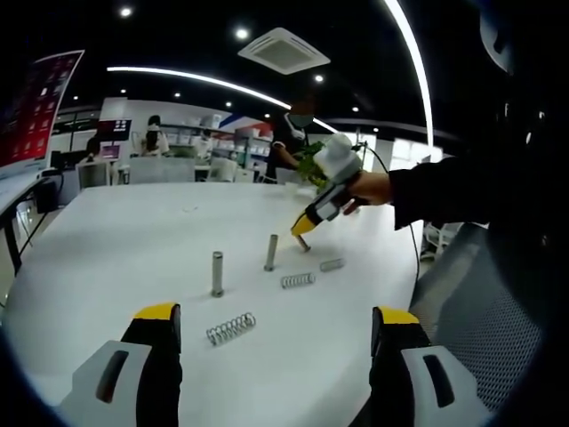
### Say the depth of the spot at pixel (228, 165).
3.03 metres

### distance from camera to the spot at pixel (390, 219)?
0.95 metres

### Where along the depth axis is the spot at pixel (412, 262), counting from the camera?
0.39 metres

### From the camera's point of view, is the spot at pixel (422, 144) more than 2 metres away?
Yes

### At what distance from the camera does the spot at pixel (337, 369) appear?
0.13 metres

